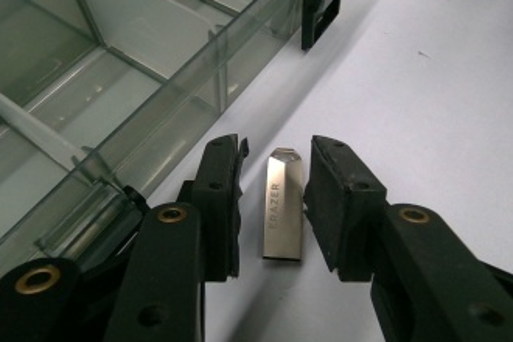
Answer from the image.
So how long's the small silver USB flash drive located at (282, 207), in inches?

About 1.5 in

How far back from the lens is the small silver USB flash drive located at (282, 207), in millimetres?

About 109 mm

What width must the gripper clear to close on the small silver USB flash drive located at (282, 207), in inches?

About 0.5 in

